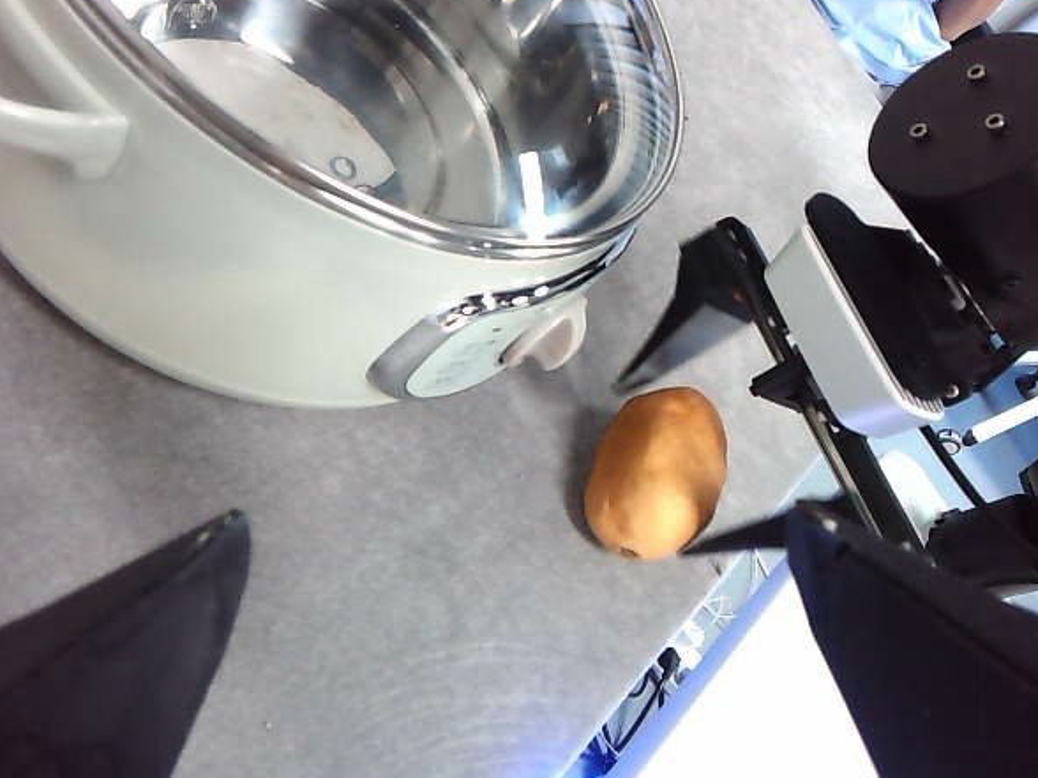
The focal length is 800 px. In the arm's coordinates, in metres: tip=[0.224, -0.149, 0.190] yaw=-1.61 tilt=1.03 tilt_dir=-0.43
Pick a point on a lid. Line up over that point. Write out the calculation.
Lid: pixel (473, 99)
Where the gripper would land: (220, 705)
Offset right in the picture ~ 0.052 m
Offset up in the picture ~ 0.263 m
Picture right, in the arm's axes = (cos(yaw), sin(yaw)) = (cos(-1.61), sin(-1.61)) = (-0.039, -0.999)
Picture up, in the arm's axes = (-sin(yaw), cos(yaw)) = (0.999, -0.039)
Move = offset right * picture right + offset up * picture up = 0.052 * (-0.039, -0.999) + 0.263 * (0.999, -0.039) = (0.261, -0.062) m
Goal = tip + move = (0.224, -0.149) + (0.261, -0.062) = (0.485, -0.211) m
Distance to move = sqrt(0.261**2 + (-0.062)**2) = 0.268 m
Lined up already (within 0.02 m)? 0.268 >= 0.02, so no
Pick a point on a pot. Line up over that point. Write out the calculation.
Pot: pixel (378, 210)
Where the gripper would land: (220, 705)
Offset right in the picture ~ -0.016 m (measured in the arm's xy plane; from this camera angle, the point appears right of the landing spot)
Offset up in the picture ~ 0.098 m
Picture right, in the arm's axes = (cos(yaw), sin(yaw)) = (cos(-1.61), sin(-1.61)) = (-0.039, -0.999)
Picture up, in the arm's axes = (-sin(yaw), cos(yaw)) = (0.999, -0.039)
Move = offset right * picture right + offset up * picture up = -0.016 * (-0.039, -0.999) + 0.098 * (0.999, -0.039) = (0.099, 0.012) m
Goal = tip + move = (0.224, -0.149) + (0.099, 0.012) = (0.323, -0.137) m
Distance to move = sqrt(0.099**2 + 0.012**2) = 0.100 m
Lined up already (within 0.02 m)? 0.100 >= 0.02, so no
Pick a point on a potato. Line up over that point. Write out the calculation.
Potato: pixel (657, 475)
Where the gripper would land: (220, 705)
Offset right in the picture ~ 0.164 m
Offset up in the picture ~ 0.104 m
Picture right, in the arm's axes = (cos(yaw), sin(yaw)) = (cos(-1.61), sin(-1.61)) = (-0.039, -0.999)
Picture up, in the arm's axes = (-sin(yaw), cos(yaw)) = (0.999, -0.039)
Move = offset right * picture right + offset up * picture up = 0.164 * (-0.039, -0.999) + 0.104 * (0.999, -0.039) = (0.097, -0.168) m
Goal = tip + move = (0.224, -0.149) + (0.097, -0.168) = (0.321, -0.317) m
Distance to move = sqrt(0.097**2 + (-0.168)**2) = 0.194 m
Lined up already (within 0.02 m)? 0.194 >= 0.02, so no
